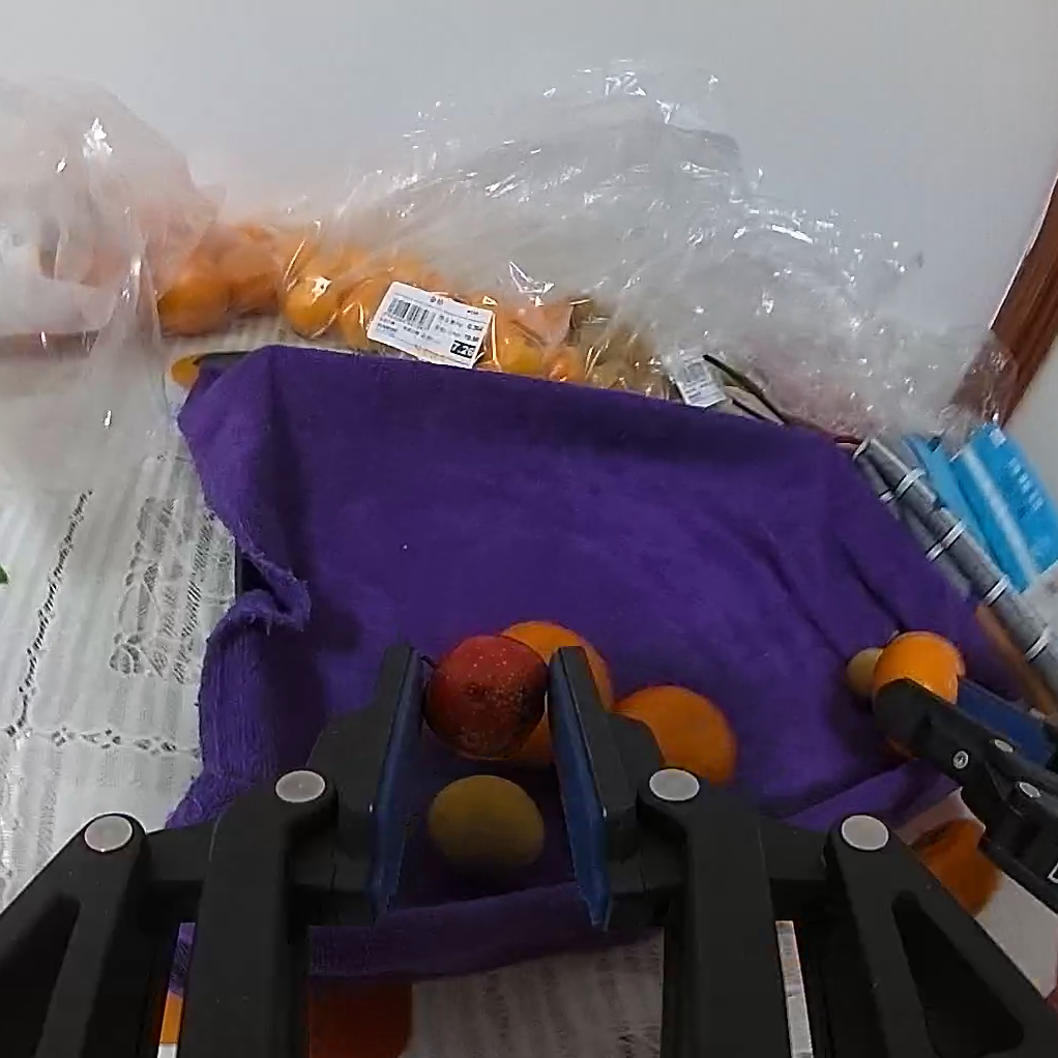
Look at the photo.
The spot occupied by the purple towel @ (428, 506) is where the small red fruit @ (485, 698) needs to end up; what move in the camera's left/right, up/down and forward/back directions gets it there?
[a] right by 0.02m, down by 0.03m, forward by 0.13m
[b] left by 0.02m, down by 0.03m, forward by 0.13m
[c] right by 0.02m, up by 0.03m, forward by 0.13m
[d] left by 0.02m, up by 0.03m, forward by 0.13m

[d] left by 0.02m, up by 0.03m, forward by 0.13m

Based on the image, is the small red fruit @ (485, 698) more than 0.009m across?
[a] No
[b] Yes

[b] Yes

